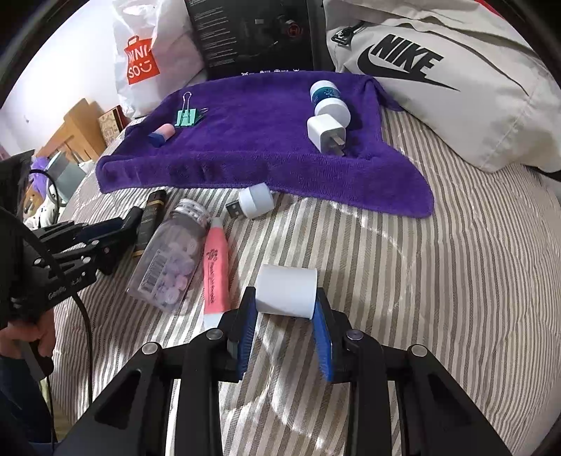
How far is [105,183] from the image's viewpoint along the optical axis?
218 mm

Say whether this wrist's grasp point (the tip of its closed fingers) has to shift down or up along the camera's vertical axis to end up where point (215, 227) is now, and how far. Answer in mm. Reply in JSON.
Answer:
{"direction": "up", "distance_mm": 45}

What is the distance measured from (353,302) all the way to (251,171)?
0.119m

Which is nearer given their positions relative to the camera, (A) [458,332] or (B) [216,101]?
(A) [458,332]

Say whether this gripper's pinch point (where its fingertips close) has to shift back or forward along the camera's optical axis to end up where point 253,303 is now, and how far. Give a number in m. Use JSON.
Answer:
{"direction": "back", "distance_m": 0.023}

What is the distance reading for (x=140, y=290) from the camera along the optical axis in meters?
0.111

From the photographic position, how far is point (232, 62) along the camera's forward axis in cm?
28.9

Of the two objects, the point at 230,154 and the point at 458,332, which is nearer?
the point at 458,332

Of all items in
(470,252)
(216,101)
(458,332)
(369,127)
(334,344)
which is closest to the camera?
(334,344)

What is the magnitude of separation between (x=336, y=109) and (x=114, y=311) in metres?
0.280

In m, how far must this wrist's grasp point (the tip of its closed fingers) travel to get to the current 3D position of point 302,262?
0.027

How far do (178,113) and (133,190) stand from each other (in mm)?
137

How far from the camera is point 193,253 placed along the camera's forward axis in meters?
0.149

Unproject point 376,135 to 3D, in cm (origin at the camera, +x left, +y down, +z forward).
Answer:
(-7.3, -8.2, 14.6)

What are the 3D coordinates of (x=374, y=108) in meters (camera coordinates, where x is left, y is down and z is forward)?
(-0.088, -0.128, 0.171)

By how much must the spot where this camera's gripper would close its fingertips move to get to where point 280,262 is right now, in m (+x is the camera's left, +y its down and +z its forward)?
(0.004, -0.021, 0.015)

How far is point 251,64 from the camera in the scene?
289 millimetres

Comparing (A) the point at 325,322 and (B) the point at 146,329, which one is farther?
(B) the point at 146,329

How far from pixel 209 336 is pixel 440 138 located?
0.948 feet

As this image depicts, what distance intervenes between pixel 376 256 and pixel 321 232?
4.2 centimetres

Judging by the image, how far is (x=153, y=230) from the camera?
0.557ft

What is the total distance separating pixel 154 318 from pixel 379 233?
0.585 feet

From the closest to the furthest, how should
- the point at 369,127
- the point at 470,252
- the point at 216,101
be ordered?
the point at 470,252 < the point at 369,127 < the point at 216,101

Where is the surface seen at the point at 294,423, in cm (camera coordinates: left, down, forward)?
(-0.6, 10.7, 9.1)

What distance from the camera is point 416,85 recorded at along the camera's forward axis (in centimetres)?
16.0

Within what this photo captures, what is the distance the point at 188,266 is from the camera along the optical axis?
144mm

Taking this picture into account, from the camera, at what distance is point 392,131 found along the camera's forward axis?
0.666 feet
